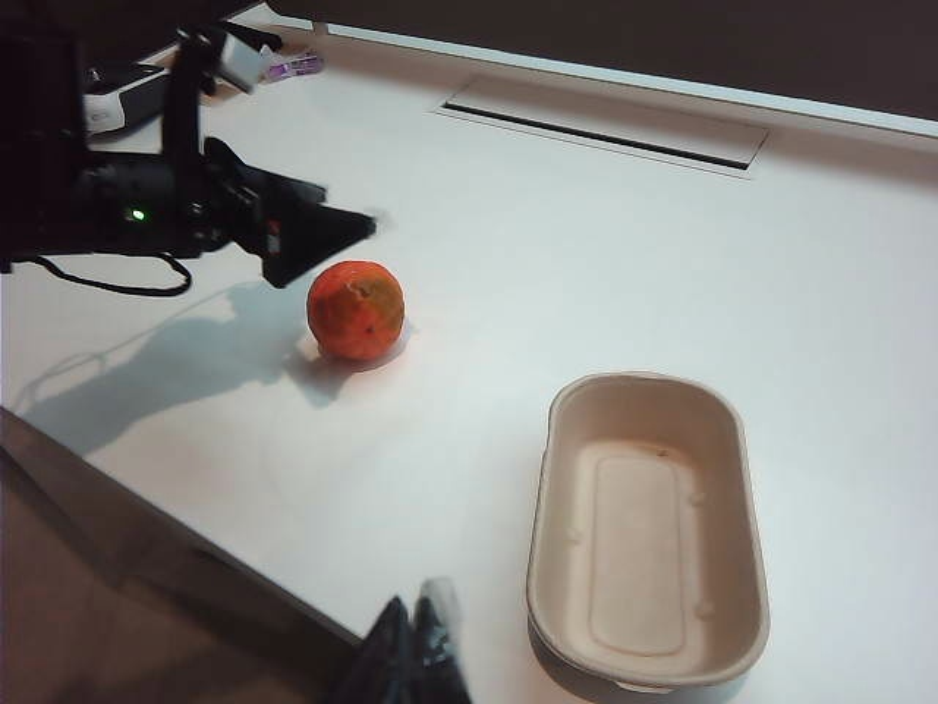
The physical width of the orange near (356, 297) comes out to 7.1 cm.
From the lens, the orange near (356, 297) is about 48.2 cm away.
